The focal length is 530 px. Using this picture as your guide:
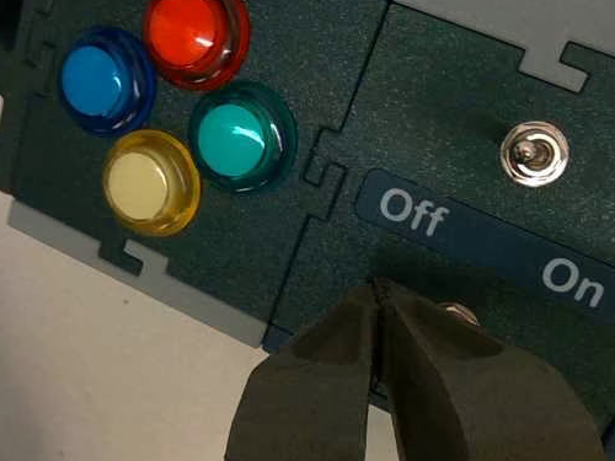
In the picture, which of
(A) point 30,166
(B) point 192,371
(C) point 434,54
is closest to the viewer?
(C) point 434,54

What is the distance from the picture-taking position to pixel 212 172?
149mm

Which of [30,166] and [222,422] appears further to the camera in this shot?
[222,422]

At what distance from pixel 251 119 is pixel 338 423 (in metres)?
0.092

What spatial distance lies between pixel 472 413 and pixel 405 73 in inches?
3.63

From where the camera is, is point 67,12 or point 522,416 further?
point 67,12

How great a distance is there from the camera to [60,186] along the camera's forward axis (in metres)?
0.175

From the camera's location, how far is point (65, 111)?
0.549 ft

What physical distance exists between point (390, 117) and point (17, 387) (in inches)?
11.55

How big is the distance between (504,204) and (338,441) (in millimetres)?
87

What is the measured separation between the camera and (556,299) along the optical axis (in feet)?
0.443

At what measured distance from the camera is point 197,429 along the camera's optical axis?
11.39 inches

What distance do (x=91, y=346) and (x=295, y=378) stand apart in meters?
0.248

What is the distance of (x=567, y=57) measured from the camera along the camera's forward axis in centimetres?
12.3

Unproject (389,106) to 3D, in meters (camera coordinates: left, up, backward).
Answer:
(-0.022, 0.034, -0.138)

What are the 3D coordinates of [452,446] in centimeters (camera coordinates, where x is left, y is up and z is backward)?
(-2.2, -3.2, -7.8)

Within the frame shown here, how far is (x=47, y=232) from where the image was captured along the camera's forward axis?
18.2cm

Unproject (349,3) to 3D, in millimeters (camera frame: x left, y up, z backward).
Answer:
(-11, 61, -136)

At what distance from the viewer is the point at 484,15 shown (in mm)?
127

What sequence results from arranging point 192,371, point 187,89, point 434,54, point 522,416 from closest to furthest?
point 522,416 < point 434,54 < point 187,89 < point 192,371

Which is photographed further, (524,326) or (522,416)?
(524,326)

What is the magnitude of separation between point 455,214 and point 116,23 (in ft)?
0.377

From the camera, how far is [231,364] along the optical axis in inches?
10.75
